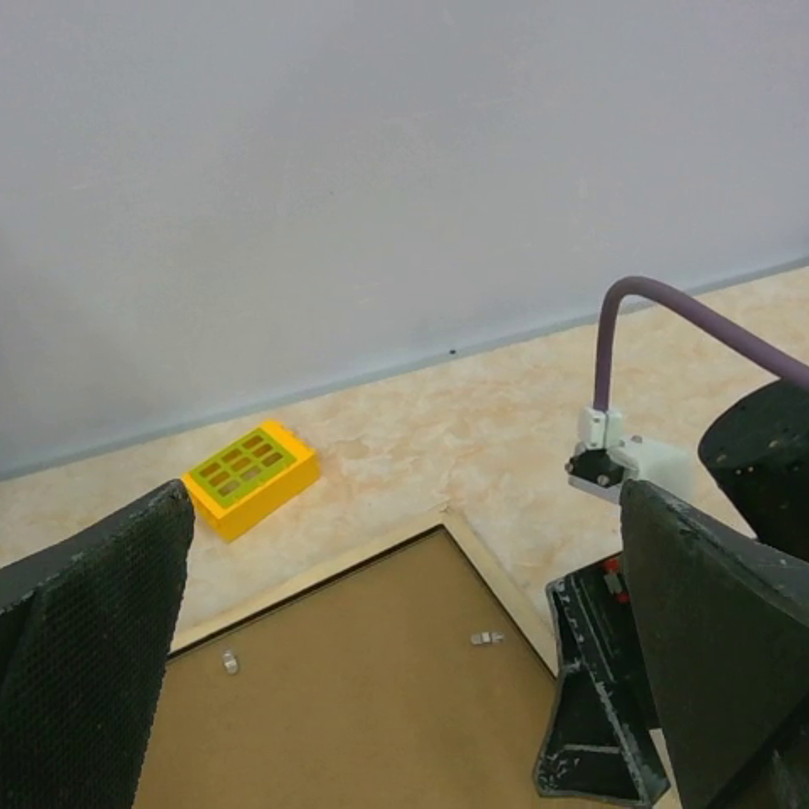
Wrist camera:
The distance separating the brown hardboard backing sheet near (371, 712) from the fingertips is 14.9 inches.
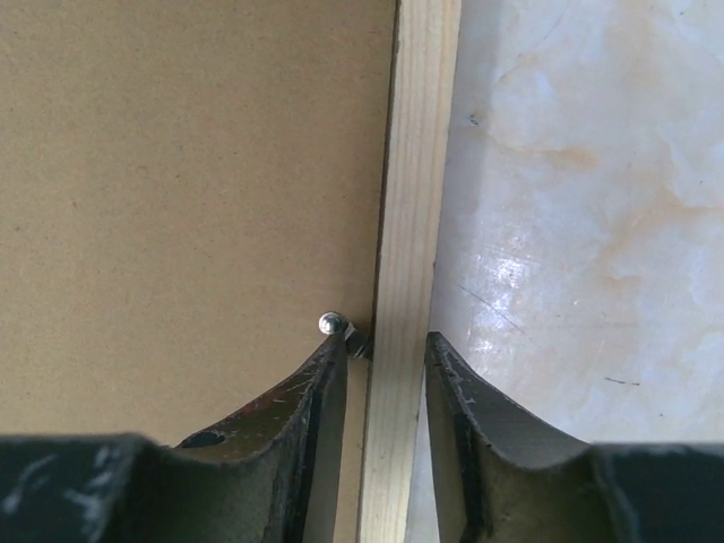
The distance separating the brown hardboard backing sheet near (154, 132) from the fingertips is 3.6 inches.
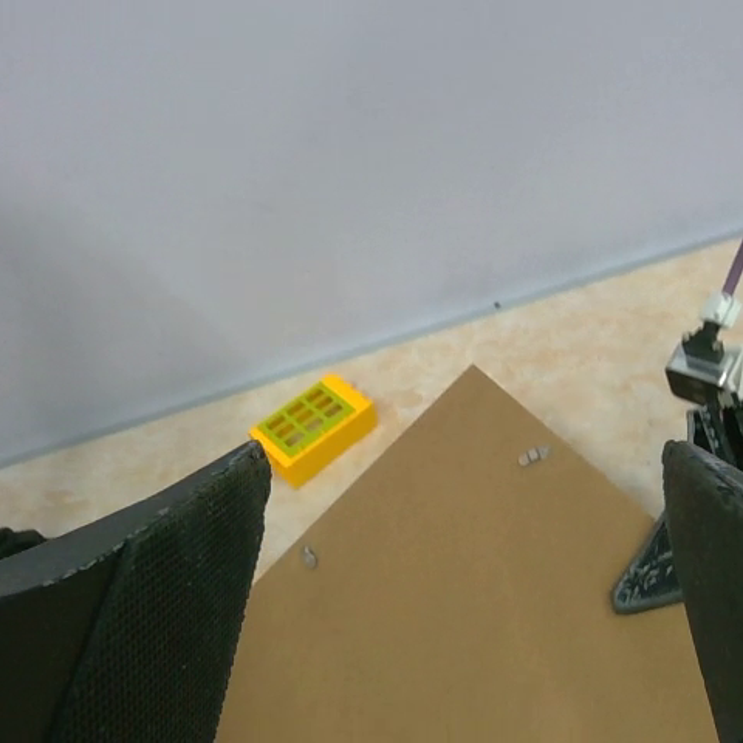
The distance separating the brown hardboard backing sheet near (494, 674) from the fingertips is 11.4 inches.
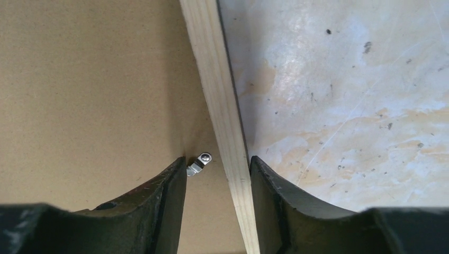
The distance separating the small metal clip from the fingertips is 0.5 inches.
